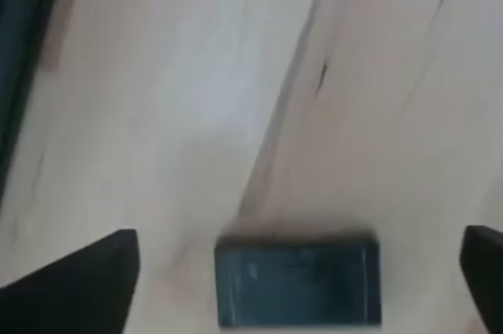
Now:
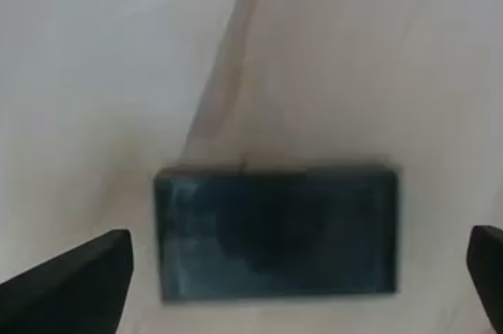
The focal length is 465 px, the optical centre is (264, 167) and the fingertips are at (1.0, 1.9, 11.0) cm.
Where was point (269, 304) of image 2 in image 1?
[295, 332]
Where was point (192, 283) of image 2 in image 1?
[240, 314]
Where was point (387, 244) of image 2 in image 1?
[370, 292]
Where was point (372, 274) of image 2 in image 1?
[363, 310]
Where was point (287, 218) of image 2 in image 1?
[303, 273]
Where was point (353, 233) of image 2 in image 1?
[347, 284]
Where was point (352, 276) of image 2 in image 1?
[349, 311]
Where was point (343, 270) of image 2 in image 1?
[340, 310]
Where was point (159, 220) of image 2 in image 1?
[217, 272]
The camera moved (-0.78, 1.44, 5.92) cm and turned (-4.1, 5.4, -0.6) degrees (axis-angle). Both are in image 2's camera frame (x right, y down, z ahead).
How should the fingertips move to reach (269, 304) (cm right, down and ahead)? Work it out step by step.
In image 1: (295, 332)
Lens distortion: small
Corrected for the turn = (295, 332) rotated by (4.1, -5.4, 0.6) degrees = (249, 295)
Shift in x = 249 - 269 = -20 px
Pixels from centre = 249 - 264 = -15 px
Depth = (focal length * move right - pixels from centre * move ahead) / shift = (465 * (-0.78) - (-15) * 5.92) / (-20) = (-362.7 - (-88.8)) / (-20) = -273.9 / (-20) = 13.7 cm
Right of the camera = (x - centre x) * depth / focal length = (269 - 264) * 13.7 / 465 = 0.1 cm
Down from the camera = (y - centre y) * depth / focal length = (304 - 167) * 13.7 / 465 = 4.0 cm
From the fingertips = (right, down, depth) - fingertips = (0.1, 4.0, 13.7) - (1.0, 1.9, 11.0) = (-0.9, 2.1, 2.7) cm
Would the fingertips close on that exact spot? no
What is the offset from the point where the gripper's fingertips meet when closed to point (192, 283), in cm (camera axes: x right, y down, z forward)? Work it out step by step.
In image 1: (240, 314)
Lens distortion: small
Corrected for the turn = (240, 314) rotated by (4.1, -5.4, 0.6) degrees = (195, 279)
Shift in y = 279 - 283 = -4 px, too small to triangulate
Depth by eye: about 11.6 cm
Right of the camera = (x - centre x) * depth / focal length = (192 - 264) * 11.6 / 465 = -1.8 cm
Down from the camera = (y - centre y) * depth / focal length = (283 - 167) * 11.6 / 465 = 2.9 cm
From the fingertips = (right, down, depth) - fingertips = (-1.8, 2.9, 11.6) - (1.0, 1.9, 11.0) = (-2.8, 1.0, 0.6) cm
Would the fingertips close on that exact spot? maybe
